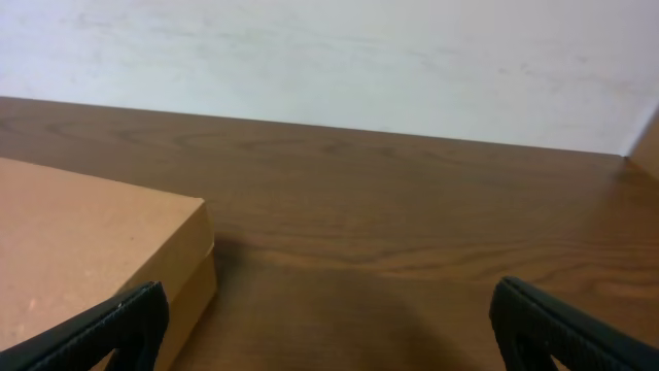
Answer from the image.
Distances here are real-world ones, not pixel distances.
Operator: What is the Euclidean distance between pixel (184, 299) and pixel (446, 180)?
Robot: Around 387 mm
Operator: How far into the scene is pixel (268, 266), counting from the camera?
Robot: Around 326 mm
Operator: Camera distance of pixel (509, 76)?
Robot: Around 558 mm
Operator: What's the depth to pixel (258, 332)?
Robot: Around 267 mm
